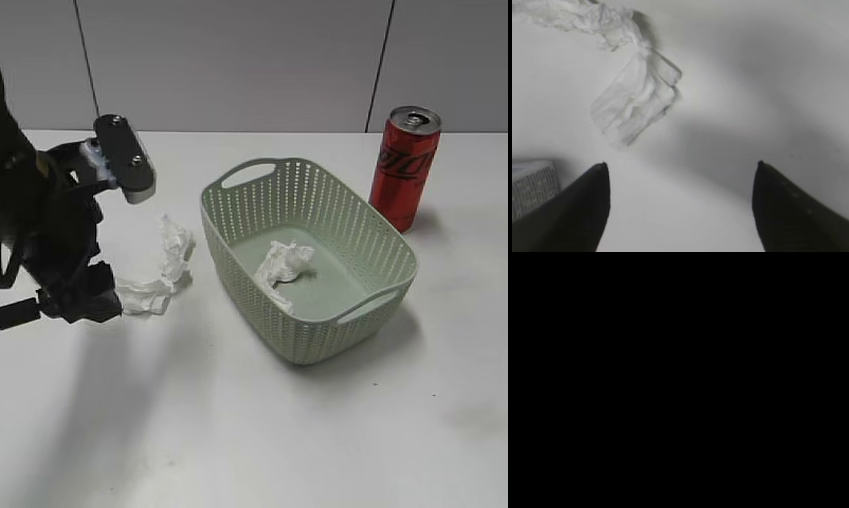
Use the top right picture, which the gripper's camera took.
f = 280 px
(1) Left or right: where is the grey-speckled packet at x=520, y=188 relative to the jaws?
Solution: Left.
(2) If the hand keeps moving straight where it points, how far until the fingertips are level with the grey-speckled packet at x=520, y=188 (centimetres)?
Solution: Looks like 3.9 cm.
